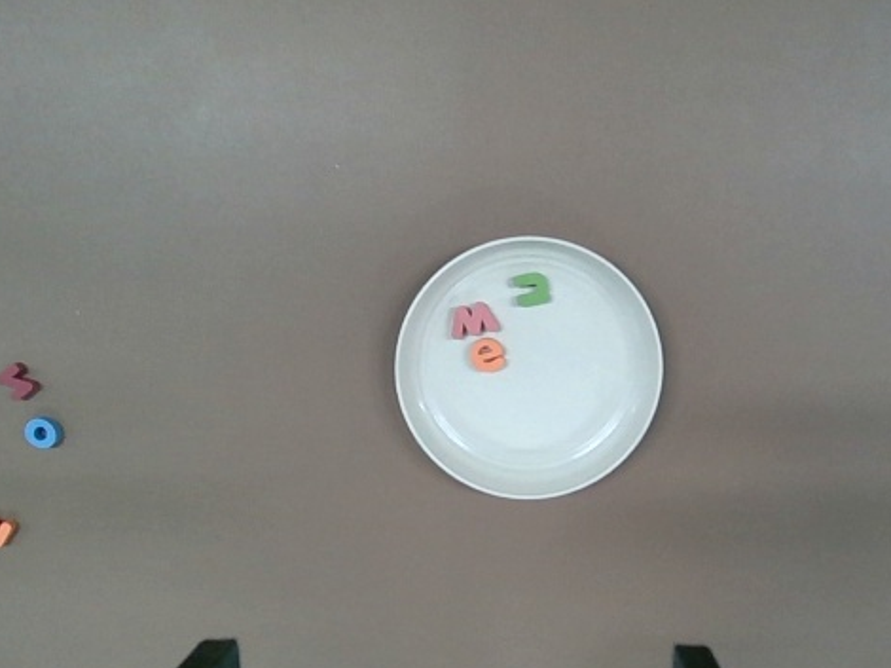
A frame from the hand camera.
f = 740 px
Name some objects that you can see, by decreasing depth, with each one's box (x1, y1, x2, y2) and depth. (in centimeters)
- white plate: [394, 237, 664, 499]; 56.4 cm
- orange letter: [470, 338, 506, 372]; 56.0 cm

